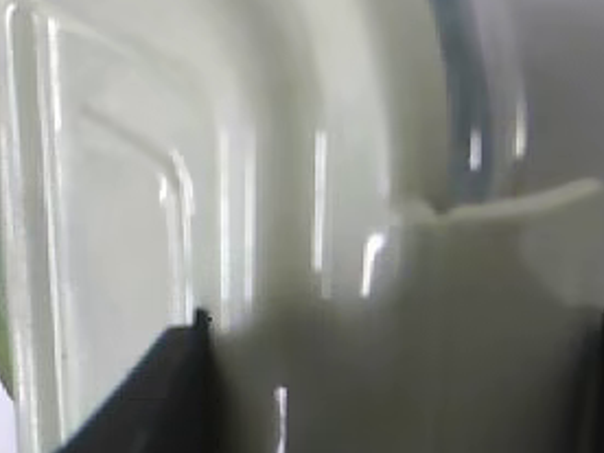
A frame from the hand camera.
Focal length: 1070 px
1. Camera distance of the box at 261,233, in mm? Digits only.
104
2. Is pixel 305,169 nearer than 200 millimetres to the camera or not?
yep
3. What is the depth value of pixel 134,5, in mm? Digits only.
117
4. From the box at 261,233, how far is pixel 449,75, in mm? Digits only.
24
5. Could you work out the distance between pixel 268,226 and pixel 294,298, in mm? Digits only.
7
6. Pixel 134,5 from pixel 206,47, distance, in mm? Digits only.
15
